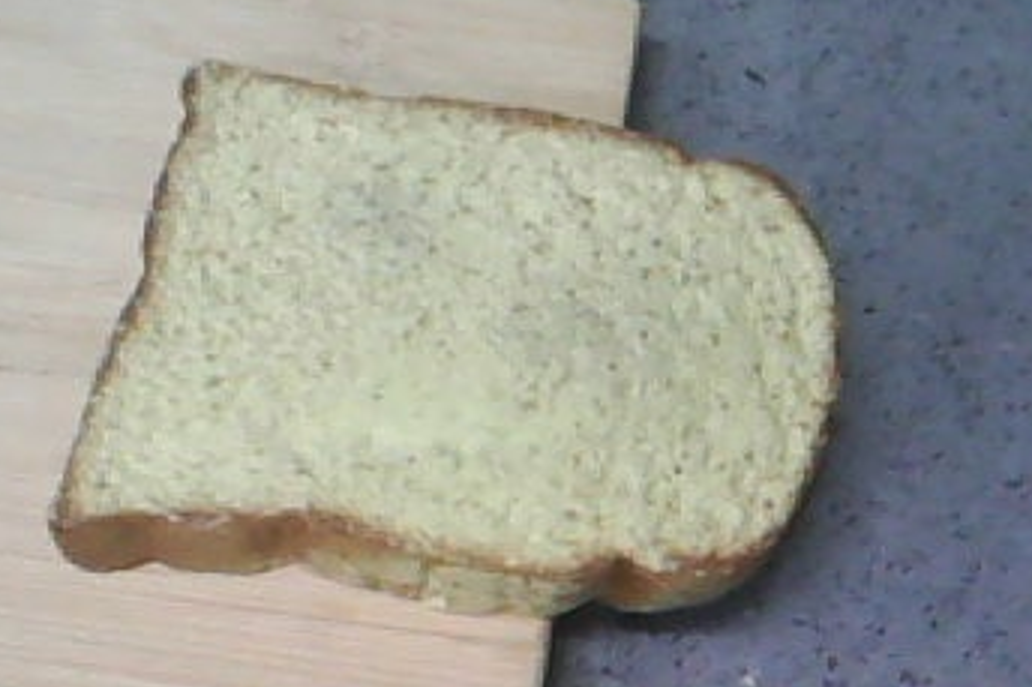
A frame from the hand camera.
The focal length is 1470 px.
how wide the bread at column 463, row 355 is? 5.4in
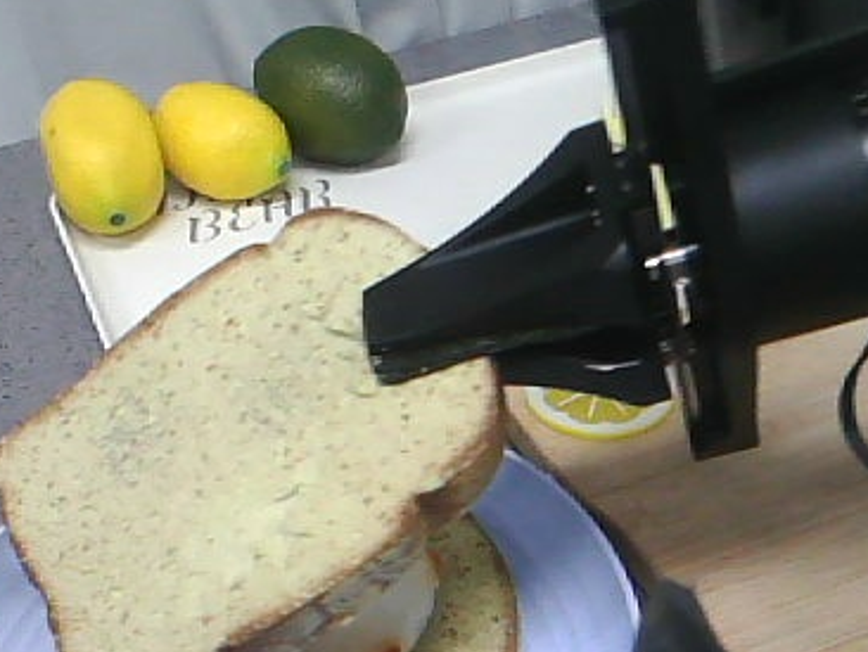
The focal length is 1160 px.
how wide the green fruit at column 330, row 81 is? 2.5in
